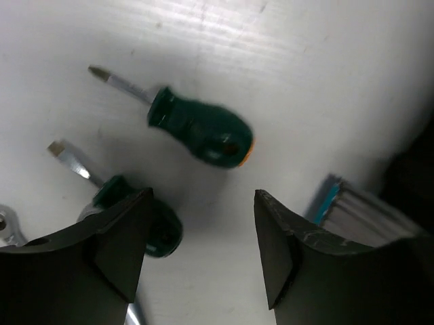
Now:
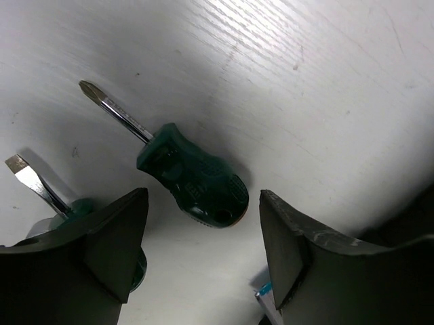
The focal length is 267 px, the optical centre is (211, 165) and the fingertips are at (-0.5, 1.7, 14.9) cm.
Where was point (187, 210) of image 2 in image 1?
[200, 156]
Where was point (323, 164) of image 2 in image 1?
[319, 95]
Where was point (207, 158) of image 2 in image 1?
[205, 107]
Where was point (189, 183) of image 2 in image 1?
[194, 131]
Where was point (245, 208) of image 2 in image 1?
[253, 144]
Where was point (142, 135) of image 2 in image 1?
[146, 100]
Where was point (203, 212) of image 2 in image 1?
[215, 153]
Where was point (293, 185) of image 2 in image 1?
[299, 122]
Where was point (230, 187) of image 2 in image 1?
[232, 126]
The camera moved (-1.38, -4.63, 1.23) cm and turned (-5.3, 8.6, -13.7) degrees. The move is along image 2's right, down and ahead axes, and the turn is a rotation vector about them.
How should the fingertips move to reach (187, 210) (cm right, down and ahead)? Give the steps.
Match in image 1: (200, 156)
Lens distortion: small
Without the rotation = (200, 156) rotated by (5.3, -8.6, 13.7) degrees = (165, 124)
Shift in y = 124 - 210 = -86 px
Pixels from centre = 124 - 165 = -41 px
Depth = (focal length * move down - pixels from centre * move ahead) / shift = (267 * (-4.63) - (-41) * 1.23) / (-86) = (-1236.21 - (-50.43)) / (-86) = -1185.78 / (-86) = 13.8 cm
Right of the camera = (x - centre x) * depth / focal length = (187 - 211) * 13.8 / 267 = -1.2 cm
Down from the camera = (y - centre y) * depth / focal length = (210 - 165) * 13.8 / 267 = 2.3 cm
Offset = (right, down, depth) - fingertips = (-1.2, 2.3, 13.8) - (-0.5, 1.7, 14.9) = (-0.7, 0.6, -1.1) cm
If I closed now, would that point be between the fingertips? yes
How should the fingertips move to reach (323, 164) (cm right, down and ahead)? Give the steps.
Match in image 1: (319, 95)
Lens distortion: small
Without the rotation = (319, 95) rotated by (5.3, -8.6, 13.7) degrees = (293, 95)
Shift in y = 95 - 164 = -69 px
Pixels from centre = 95 - 165 = -70 px
Depth = (focal length * move down - pixels from centre * move ahead) / shift = (267 * (-4.63) - (-70) * 1.23) / (-69) = (-1236.21 - (-86.1)) / (-69) = -1150.11 / (-69) = 16.7 cm
Right of the camera = (x - centre x) * depth / focal length = (323 - 211) * 16.7 / 267 = 7.0 cm
Down from the camera = (y - centre y) * depth / focal length = (164 - 165) * 16.7 / 267 = -0.1 cm
Offset = (right, down, depth) - fingertips = (7.0, -0.1, 16.7) - (-0.5, 1.7, 14.9) = (7.5, -1.8, 1.8) cm
If I closed now, would that point be between the fingertips? no
